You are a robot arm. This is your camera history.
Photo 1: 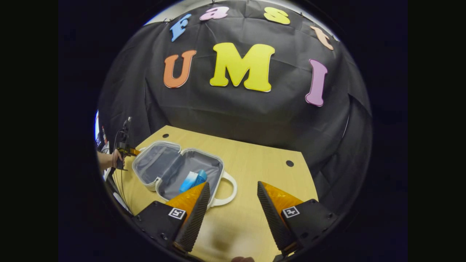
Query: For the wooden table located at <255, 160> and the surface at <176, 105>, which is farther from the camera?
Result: The surface at <176, 105> is further.
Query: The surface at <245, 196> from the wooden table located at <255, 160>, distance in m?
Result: Approximately 0.246 m.
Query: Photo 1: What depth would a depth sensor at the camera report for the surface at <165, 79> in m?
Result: Approximately 0.725 m.
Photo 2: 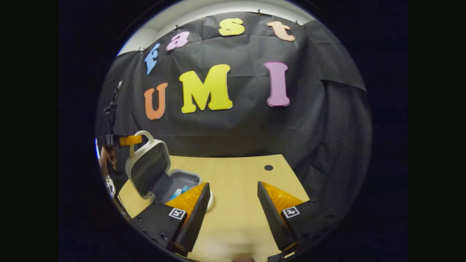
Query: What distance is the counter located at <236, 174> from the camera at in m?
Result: The counter located at <236, 174> sits about 0.607 m away.
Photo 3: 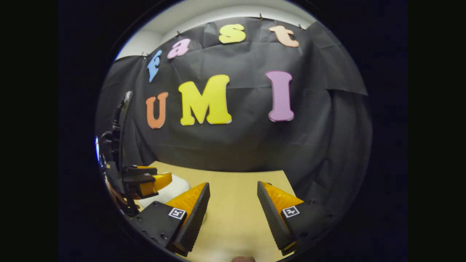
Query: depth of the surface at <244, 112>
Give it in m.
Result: Looks like 0.624 m.
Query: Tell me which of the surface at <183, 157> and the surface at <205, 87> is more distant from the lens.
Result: My answer is the surface at <183, 157>.
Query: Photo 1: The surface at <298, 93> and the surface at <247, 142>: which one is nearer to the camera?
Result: The closer one is the surface at <298, 93>.
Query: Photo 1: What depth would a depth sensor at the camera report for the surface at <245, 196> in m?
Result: Approximately 0.389 m.
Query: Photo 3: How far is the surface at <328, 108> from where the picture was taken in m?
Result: Roughly 0.591 m from the viewpoint.
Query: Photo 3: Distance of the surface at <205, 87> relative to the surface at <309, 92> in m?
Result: I get 0.676 m.
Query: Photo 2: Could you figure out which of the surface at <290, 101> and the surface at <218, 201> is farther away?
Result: Probably the surface at <290, 101>.
